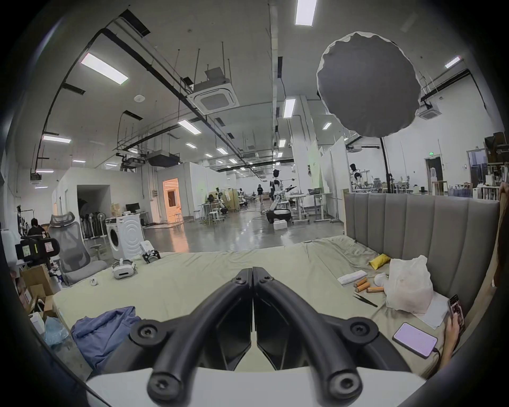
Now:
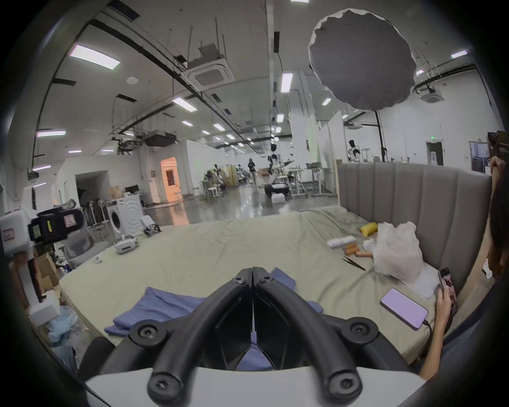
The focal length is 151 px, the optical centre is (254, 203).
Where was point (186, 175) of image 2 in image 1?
[187, 197]
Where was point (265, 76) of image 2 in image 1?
[268, 101]
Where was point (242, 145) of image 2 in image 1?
[244, 169]
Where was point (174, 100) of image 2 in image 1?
[179, 122]
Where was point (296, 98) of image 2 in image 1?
[298, 123]
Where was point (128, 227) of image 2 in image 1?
[126, 247]
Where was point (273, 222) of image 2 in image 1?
[279, 254]
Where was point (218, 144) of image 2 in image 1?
[220, 167]
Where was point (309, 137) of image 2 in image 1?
[311, 162]
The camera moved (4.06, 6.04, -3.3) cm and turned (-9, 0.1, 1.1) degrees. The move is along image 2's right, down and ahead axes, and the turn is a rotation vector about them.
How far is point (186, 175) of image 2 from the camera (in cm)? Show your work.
Same point in image 1: (187, 197)
Lens distortion: too large to triangulate
Depth ≈ 692.2 cm
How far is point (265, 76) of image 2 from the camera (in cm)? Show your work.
Same point in image 1: (268, 101)
Lens distortion: too large to triangulate
Depth ≈ 516.7 cm
